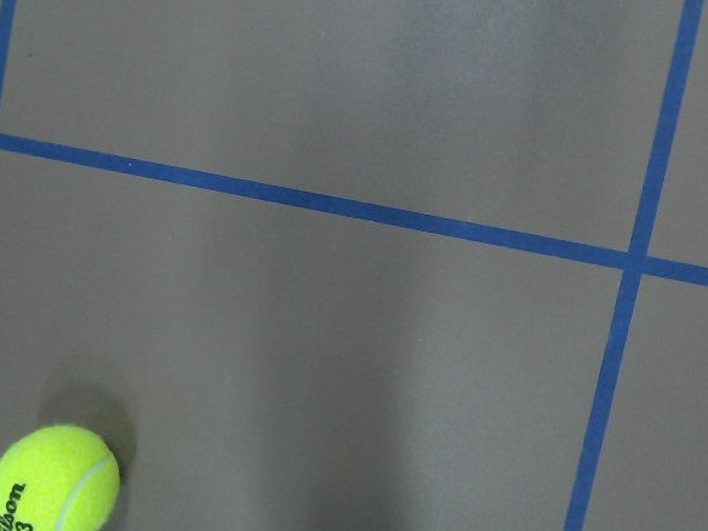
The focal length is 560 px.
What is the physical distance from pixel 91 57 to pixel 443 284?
0.845ft

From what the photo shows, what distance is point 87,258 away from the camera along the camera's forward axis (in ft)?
1.152

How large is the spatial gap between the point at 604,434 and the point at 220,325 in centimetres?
23.3

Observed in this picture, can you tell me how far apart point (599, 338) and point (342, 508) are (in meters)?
0.181

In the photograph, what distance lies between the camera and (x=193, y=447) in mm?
350

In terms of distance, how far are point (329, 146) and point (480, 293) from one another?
0.124 metres

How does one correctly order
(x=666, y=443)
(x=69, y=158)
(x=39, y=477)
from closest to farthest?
(x=39, y=477) < (x=666, y=443) < (x=69, y=158)

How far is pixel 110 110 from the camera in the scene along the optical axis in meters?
0.344

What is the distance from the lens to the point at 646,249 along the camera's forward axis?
31.3 cm

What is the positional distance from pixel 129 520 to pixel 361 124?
28.9 centimetres

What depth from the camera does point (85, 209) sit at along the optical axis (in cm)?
34.9

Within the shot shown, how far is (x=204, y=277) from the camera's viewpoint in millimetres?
343

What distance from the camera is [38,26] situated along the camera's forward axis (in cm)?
34.6

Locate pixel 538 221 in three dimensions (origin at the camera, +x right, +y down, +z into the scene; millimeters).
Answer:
(105, -25, 319)

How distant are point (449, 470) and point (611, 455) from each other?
3.62 inches

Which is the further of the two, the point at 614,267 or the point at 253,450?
the point at 253,450

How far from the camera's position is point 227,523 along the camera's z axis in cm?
35.0

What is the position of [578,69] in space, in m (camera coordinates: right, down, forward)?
(0.125, -0.109, 0.312)

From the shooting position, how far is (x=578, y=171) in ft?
1.033

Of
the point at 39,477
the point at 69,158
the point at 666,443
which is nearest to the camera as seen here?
the point at 39,477

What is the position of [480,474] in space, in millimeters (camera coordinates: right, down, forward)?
(74, 122, 330)

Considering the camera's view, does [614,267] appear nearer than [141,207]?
Yes
